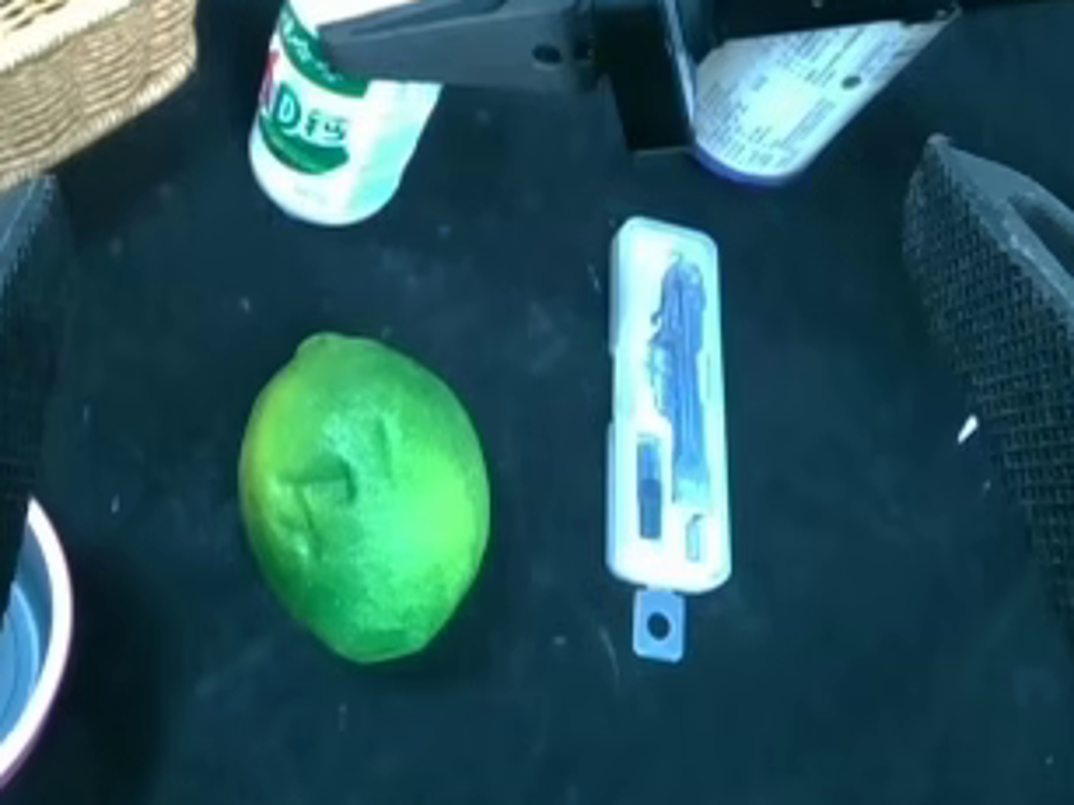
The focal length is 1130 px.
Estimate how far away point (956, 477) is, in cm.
39.4
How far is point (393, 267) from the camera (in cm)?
37.9
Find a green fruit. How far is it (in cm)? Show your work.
Location: (362, 449)
Edges: (301, 618), (426, 368)
Size in pixels = √((426 - 301)² + (618 - 368)²) = 280 px
Real size ≈ 7.0 cm
Distance from the camera = focal length · real size / size in pixels = 1130 · 7.0 / 280 = 28.2 cm
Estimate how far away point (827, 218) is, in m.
0.439
